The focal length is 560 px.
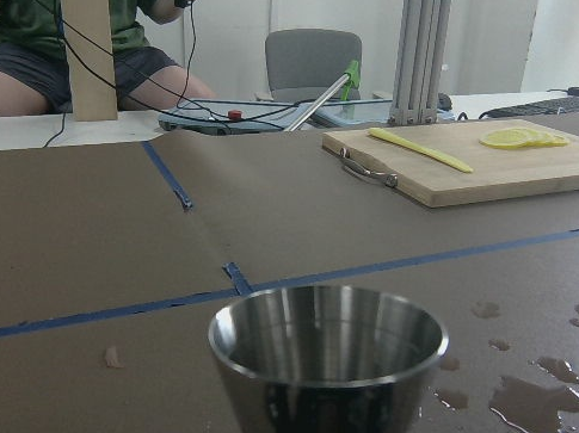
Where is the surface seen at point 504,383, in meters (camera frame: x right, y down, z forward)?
(0.111, 0.087, 0.288)

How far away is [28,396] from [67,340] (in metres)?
0.047

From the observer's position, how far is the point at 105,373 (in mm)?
281

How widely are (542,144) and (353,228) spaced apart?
339 millimetres

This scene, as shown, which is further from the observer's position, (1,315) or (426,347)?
(1,315)

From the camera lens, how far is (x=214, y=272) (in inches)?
15.22

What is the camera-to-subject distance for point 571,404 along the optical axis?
27.5 centimetres

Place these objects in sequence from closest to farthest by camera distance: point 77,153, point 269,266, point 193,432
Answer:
point 193,432, point 269,266, point 77,153

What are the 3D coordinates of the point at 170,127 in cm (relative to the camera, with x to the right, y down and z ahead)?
(-25.2, -18.9, 117.3)

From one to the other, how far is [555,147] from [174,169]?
454 mm

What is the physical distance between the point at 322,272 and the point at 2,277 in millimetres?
218

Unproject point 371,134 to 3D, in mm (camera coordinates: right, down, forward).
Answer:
(102, -102, 692)

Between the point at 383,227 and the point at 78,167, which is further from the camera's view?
the point at 78,167

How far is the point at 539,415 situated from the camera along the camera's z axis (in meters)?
0.267

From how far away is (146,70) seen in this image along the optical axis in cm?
152.2

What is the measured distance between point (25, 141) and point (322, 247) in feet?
2.772

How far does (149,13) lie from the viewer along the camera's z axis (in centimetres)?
171.5

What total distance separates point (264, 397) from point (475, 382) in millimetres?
172

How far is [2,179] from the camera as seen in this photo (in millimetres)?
551

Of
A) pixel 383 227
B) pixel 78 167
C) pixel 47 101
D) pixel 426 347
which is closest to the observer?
pixel 426 347

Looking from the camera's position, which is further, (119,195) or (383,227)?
(119,195)

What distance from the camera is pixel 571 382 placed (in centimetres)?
29.2

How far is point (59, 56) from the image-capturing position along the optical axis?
1.508 metres
